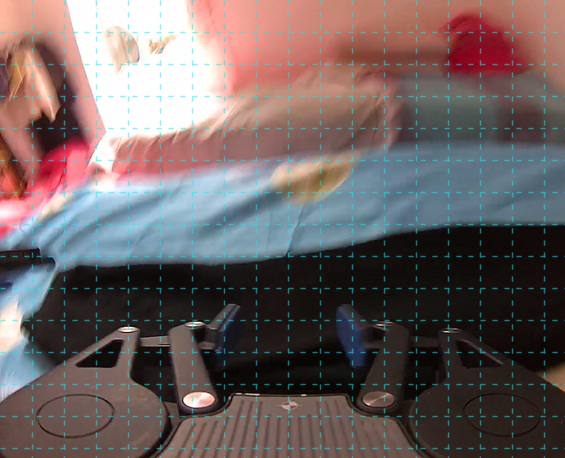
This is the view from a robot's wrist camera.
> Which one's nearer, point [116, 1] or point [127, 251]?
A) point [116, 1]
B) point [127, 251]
B
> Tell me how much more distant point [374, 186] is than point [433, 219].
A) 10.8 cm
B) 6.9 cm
B
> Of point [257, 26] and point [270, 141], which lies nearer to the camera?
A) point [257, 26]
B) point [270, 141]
B
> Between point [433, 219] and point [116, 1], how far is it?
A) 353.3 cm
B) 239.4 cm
B
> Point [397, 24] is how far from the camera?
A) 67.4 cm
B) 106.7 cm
B
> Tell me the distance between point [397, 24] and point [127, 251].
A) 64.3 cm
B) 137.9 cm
B
